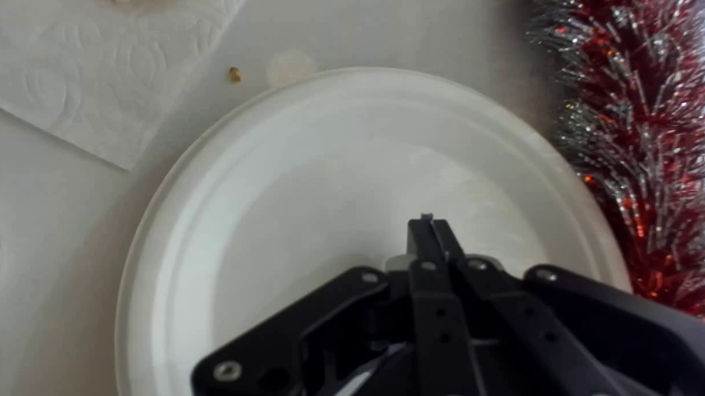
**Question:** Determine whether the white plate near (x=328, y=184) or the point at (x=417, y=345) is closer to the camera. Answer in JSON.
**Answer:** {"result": "point at (x=417, y=345)"}

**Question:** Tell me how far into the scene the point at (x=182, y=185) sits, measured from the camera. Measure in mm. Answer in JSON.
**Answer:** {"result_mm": 166}

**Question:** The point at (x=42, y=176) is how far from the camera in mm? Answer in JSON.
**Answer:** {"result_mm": 184}

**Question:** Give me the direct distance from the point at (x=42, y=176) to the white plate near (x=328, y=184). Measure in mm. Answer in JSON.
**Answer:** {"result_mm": 124}

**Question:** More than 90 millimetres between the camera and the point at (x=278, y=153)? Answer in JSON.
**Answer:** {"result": true}

